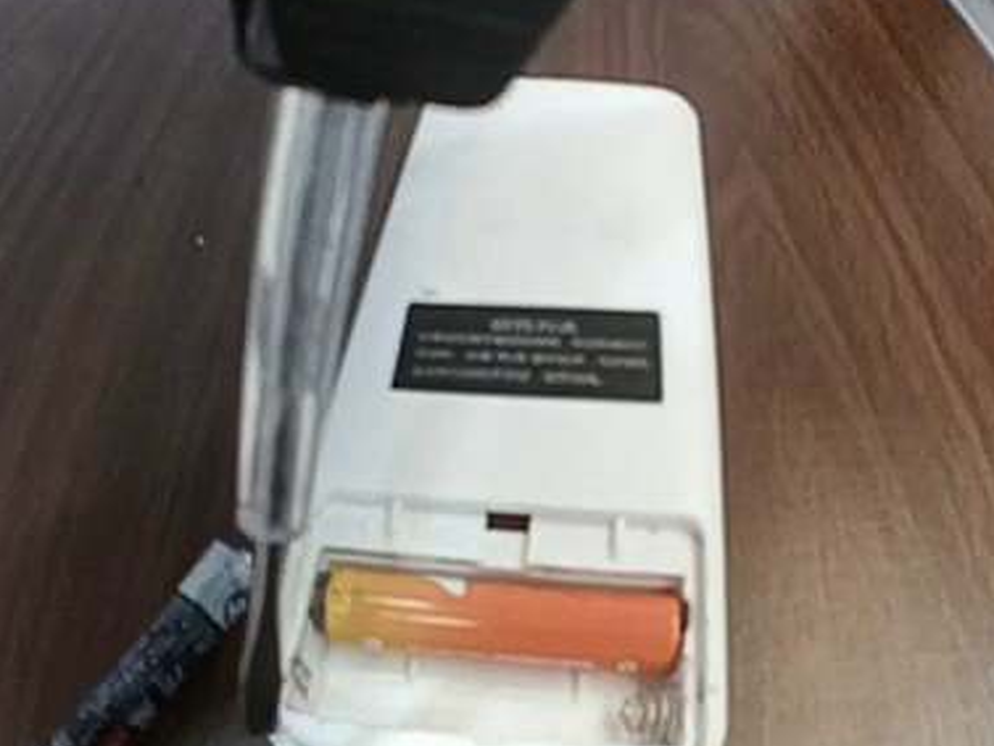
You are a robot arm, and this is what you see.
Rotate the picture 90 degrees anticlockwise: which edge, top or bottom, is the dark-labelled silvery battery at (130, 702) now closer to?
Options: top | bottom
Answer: bottom
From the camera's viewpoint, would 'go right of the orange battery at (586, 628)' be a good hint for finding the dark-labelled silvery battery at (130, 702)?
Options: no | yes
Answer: no
